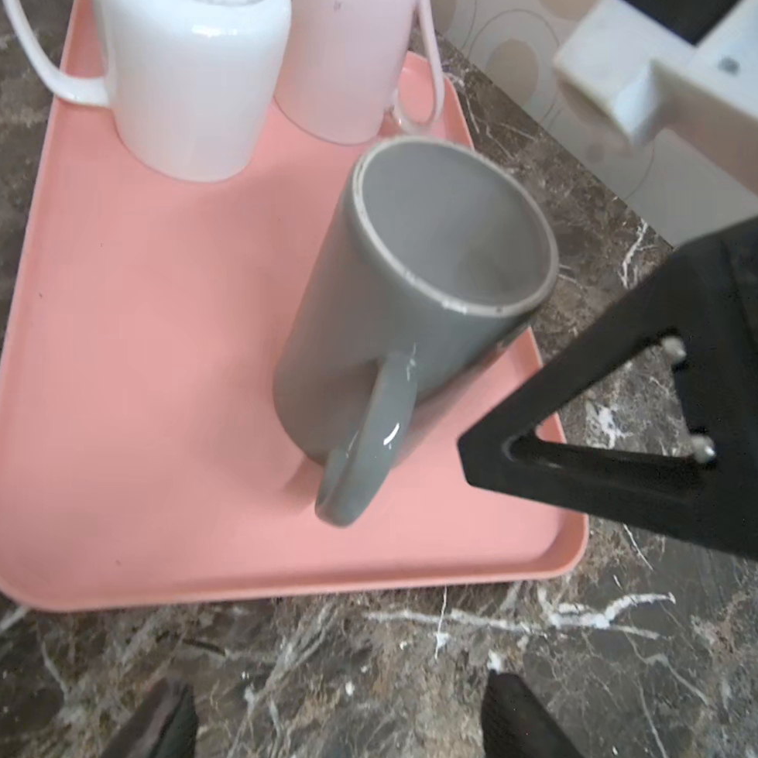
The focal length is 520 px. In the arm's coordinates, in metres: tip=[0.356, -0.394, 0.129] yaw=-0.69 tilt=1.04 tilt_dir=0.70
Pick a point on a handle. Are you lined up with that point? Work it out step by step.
Handle: at (358, 467)
Going straight down, the gripper lands at: (240, 728)
Gap right in the image ≈ 0.017 m
Gap up in the image ≈ 0.061 m
Image right, in the arm's axes = (cos(yaw), sin(yaw)) = (cos(-0.69), sin(-0.69)) = (0.771, -0.637)
Image up, in the arm's axes = (-sin(yaw), cos(yaw)) = (0.637, 0.771)
Move = gap right · image right + gap up · image up = 0.017 · (0.771, -0.637) + 0.061 · (0.637, 0.771) = (0.052, 0.036) m
Target = tip + move = (0.356, -0.394) + (0.052, 0.036) = (0.408, -0.358) m
Length of the move = √(0.052² + 0.036²) = 0.063 m
Lined up (within 0.02 m)? 0.063 ≥ 0.02, so no
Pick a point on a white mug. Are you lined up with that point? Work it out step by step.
White mug: at (187, 2)
Going straight down, the gripper lands at: (240, 728)
Gap right in the image ≈ -0.059 m
Gap up in the image ≈ 0.249 m
Image right, in the arm's axes = (cos(yaw), sin(yaw)) = (cos(-0.69), sin(-0.69)) = (0.771, -0.637)
Image up, in the arm's axes = (-sin(yaw), cos(yaw)) = (0.637, 0.771)
Move = gap right · image right + gap up · image up = -0.059 · (0.771, -0.637) + 0.249 · (0.637, 0.771) = (0.113, 0.230) m
Target = tip + move = (0.356, -0.394) + (0.113, 0.230) = (0.469, -0.164) m
Length of the move = √(0.113² + 0.230²) = 0.256 m
Lined up (within 0.02 m)? 0.256 ≥ 0.02, so no
